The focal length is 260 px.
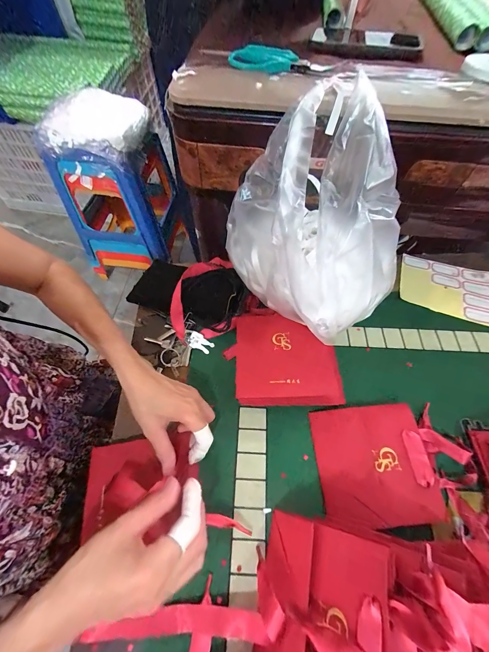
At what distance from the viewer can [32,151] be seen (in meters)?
1.066

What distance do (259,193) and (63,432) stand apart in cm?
39.2

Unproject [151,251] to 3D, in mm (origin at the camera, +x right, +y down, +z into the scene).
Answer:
(-339, -270, 947)

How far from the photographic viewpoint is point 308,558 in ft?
0.882

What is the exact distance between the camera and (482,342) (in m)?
0.442

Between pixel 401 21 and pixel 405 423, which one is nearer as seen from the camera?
pixel 405 423

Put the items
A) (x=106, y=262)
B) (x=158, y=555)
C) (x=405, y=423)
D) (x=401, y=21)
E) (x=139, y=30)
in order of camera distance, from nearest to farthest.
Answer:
(x=158, y=555), (x=405, y=423), (x=401, y=21), (x=106, y=262), (x=139, y=30)

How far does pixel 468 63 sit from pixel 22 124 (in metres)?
1.362

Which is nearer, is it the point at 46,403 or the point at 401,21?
the point at 46,403

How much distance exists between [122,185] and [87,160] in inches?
3.95

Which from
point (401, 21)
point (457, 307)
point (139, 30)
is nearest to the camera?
point (457, 307)

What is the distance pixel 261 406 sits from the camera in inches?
15.22

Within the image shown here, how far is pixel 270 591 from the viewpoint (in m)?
0.261

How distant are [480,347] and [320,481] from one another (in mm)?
357

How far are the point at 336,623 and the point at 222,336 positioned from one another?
34.5 centimetres

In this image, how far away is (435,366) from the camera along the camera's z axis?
1.373 ft

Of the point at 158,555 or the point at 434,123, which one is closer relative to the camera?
the point at 158,555

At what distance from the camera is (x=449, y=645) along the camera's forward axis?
0.171 metres

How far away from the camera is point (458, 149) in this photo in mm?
330

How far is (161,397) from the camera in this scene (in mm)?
305

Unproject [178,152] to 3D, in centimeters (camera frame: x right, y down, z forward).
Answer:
(-9.6, -25.5, 38.1)

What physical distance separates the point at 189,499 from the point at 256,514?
0.374 feet

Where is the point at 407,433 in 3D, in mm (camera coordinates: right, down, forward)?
(219, 144, 350)
